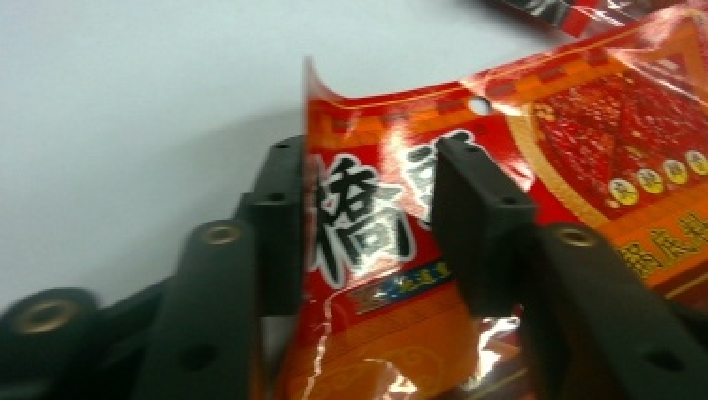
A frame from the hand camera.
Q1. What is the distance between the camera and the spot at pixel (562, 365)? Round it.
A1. 0.06m

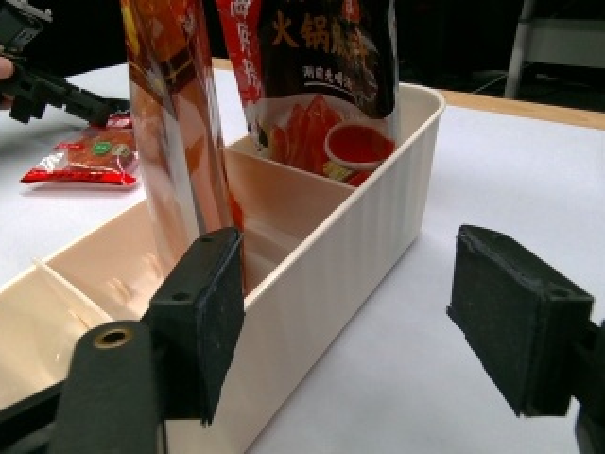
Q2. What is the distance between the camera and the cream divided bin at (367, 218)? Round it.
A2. 0.18m

